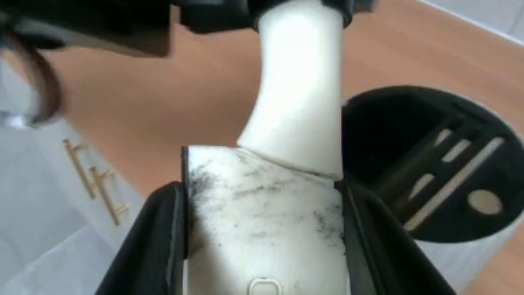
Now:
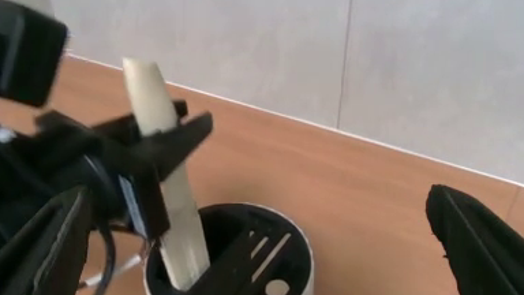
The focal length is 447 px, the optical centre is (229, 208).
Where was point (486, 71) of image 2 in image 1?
out of view
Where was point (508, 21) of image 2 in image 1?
out of view
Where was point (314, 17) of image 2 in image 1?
out of view
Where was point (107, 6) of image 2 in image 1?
out of view
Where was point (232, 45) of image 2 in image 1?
out of view
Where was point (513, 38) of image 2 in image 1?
out of view
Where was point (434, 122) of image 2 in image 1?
out of view
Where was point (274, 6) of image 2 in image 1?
out of view
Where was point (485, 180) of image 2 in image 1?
out of view
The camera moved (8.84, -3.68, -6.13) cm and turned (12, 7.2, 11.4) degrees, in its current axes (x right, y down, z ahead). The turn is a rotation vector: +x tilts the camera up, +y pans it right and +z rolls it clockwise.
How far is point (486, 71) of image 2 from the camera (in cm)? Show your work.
Match in image 1: out of view, so can't triangulate
Depth by eye ≈ 58.3 cm
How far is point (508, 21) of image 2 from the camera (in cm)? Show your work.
Match in image 1: out of view, so can't triangulate
Depth by eye ≈ 53.6 cm
